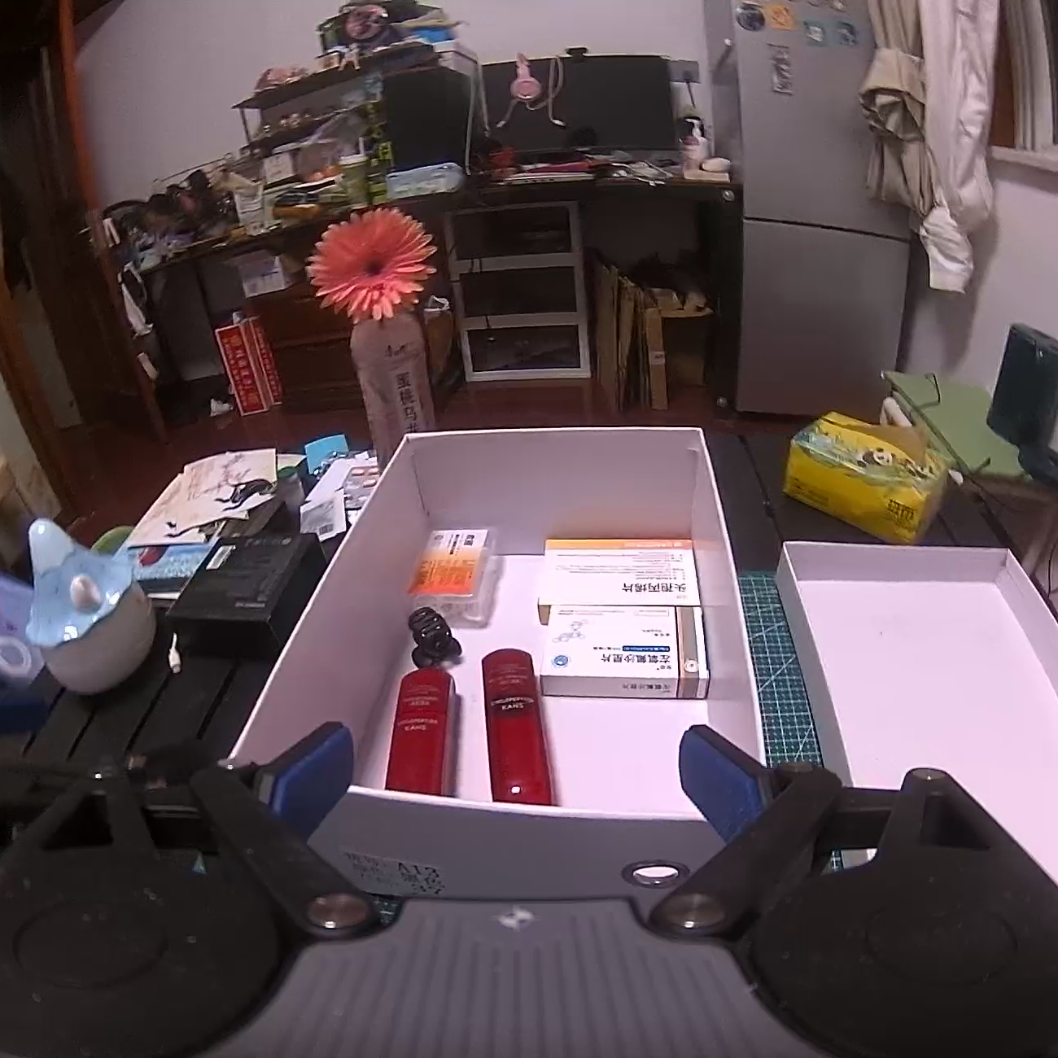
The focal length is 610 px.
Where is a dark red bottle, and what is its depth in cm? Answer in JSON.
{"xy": [514, 725], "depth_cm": 32.5}
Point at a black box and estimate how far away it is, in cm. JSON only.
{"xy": [238, 608], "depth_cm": 40.3}
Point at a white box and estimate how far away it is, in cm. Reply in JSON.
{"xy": [935, 655], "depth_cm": 35.0}
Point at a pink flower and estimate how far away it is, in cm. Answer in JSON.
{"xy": [369, 266], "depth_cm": 42.1}
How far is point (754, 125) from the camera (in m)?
1.097
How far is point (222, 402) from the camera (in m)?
2.224
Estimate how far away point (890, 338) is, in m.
1.395
